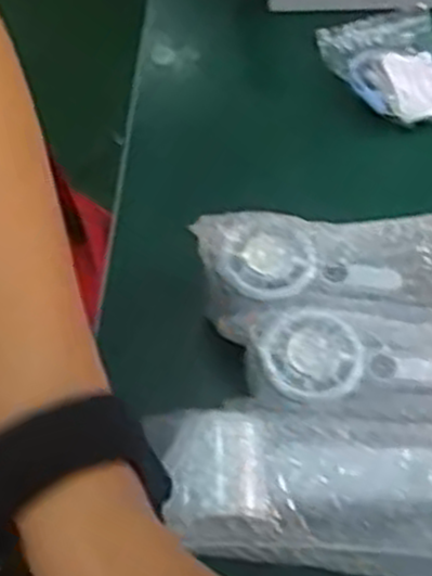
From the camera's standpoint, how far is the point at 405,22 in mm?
673

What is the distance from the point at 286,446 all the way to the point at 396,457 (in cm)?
6.0

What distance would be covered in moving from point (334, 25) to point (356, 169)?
4.96 inches

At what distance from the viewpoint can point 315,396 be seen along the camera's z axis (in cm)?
46.5

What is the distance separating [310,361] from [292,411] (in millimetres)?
29

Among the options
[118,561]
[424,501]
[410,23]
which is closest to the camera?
[118,561]

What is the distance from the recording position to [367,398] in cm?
47.4

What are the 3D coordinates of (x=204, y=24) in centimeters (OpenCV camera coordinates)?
(-1.0, -22.9, 74.4)

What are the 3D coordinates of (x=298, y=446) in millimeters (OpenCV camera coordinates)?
(44, 85, 455)

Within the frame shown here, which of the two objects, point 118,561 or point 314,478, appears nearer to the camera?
point 118,561

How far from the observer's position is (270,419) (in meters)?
0.47

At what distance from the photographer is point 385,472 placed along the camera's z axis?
0.45 metres

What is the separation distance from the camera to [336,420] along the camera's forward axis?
1.517 ft

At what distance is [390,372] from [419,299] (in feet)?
0.18

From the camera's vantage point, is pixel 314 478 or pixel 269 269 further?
pixel 269 269

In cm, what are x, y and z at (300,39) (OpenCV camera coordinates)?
(7.0, -20.4, 69.8)

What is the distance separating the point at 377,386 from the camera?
1.578 feet

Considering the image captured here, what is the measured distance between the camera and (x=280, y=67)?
0.70 m

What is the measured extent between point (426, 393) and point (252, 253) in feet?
0.42

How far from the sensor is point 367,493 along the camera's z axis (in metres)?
0.45

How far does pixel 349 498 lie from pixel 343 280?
0.443ft

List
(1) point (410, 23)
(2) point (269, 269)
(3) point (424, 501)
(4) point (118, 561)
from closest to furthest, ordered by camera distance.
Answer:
(4) point (118, 561), (3) point (424, 501), (2) point (269, 269), (1) point (410, 23)

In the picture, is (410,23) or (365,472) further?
(410,23)
